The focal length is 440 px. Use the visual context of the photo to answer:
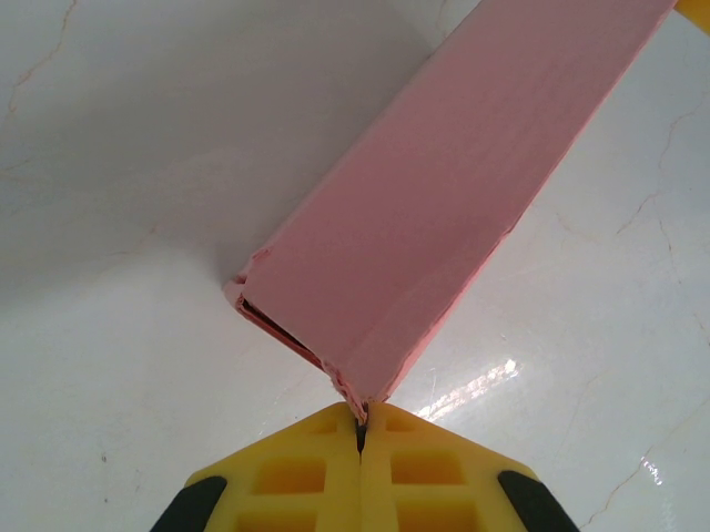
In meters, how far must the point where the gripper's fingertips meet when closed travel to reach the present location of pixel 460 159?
0.063

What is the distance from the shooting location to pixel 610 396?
0.825ft

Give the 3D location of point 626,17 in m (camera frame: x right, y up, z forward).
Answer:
(0.068, 0.063, 0.109)

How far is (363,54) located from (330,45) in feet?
0.054

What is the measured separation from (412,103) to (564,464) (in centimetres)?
22.6

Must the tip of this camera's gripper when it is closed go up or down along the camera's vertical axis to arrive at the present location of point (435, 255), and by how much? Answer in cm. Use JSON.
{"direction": "up", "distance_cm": 3.7}

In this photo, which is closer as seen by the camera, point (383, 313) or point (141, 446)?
point (383, 313)

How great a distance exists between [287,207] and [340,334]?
118 mm

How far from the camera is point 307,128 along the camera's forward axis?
19.7 centimetres

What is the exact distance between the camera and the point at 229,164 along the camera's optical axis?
0.610ft

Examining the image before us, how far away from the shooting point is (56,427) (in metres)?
0.165

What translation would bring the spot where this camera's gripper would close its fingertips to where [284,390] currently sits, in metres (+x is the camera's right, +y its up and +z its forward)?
(-0.033, -0.021, 0.099)

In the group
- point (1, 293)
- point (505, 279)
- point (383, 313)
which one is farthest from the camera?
point (505, 279)

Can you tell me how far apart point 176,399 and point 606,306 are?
9.16 inches

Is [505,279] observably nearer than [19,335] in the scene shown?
No

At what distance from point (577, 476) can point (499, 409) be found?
0.222 ft

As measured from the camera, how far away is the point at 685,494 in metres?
0.270

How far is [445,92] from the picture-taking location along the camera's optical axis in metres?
0.107

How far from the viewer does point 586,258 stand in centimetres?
24.7

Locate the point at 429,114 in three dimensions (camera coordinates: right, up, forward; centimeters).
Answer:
(1.8, 3.6, 10.5)

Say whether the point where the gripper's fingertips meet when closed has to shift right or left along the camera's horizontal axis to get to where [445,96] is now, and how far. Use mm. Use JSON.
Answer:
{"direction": "right", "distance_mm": 20}

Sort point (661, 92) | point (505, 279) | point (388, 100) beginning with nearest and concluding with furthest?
point (388, 100)
point (505, 279)
point (661, 92)

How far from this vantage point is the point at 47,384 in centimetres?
16.4

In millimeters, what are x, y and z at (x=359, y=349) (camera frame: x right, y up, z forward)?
(1, -16, 84)

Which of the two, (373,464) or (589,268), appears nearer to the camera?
(373,464)

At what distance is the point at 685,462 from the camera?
270 mm

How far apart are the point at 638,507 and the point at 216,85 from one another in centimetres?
32.6
